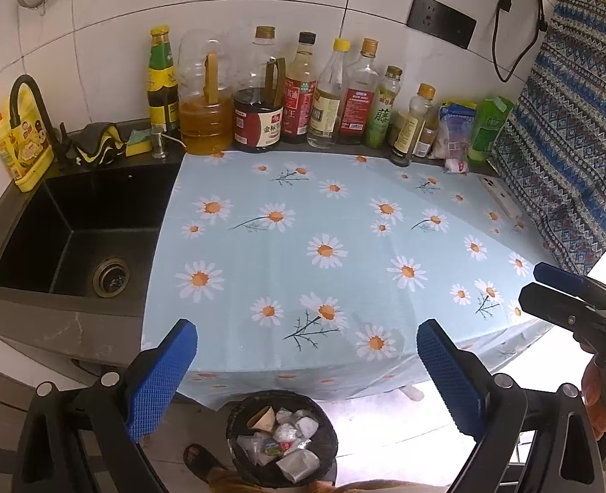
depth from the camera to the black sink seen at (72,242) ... 21.6 in
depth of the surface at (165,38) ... 14.2 in
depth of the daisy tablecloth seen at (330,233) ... 17.0 in
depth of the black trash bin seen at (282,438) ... 20.9 in
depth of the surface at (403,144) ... 21.5 in
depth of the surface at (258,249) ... 15.6 in
